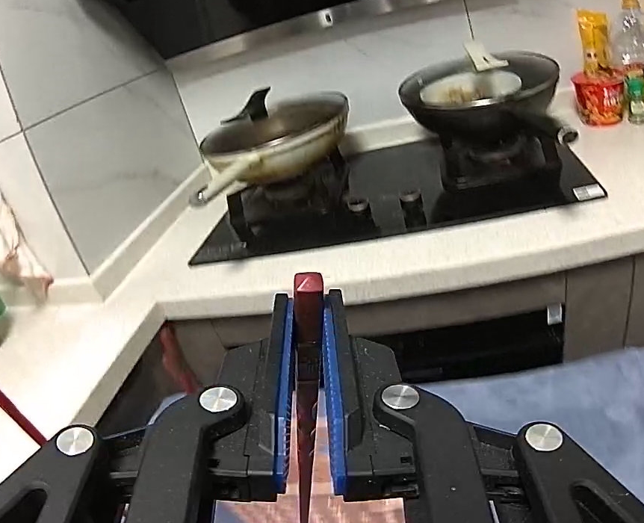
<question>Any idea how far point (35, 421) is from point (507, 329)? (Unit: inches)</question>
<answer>29.5</answer>
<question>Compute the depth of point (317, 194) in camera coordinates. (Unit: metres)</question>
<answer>0.950</answer>
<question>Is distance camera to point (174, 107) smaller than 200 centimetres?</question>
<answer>yes</answer>
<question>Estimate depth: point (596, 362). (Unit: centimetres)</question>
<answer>47.9</answer>
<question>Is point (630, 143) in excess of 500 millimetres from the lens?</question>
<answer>yes</answer>
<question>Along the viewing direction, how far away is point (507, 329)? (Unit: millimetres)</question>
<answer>718</answer>
